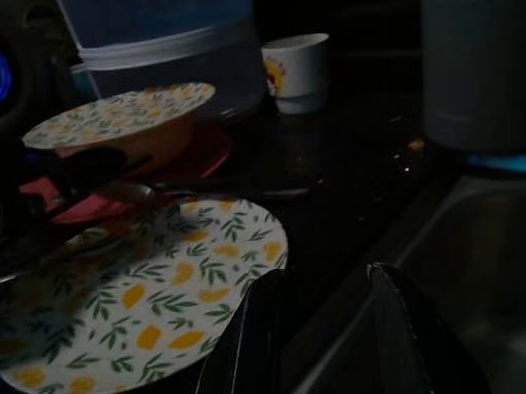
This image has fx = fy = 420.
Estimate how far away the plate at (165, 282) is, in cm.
25.9
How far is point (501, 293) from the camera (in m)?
0.391
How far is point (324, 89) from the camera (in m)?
0.534
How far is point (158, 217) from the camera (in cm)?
34.7
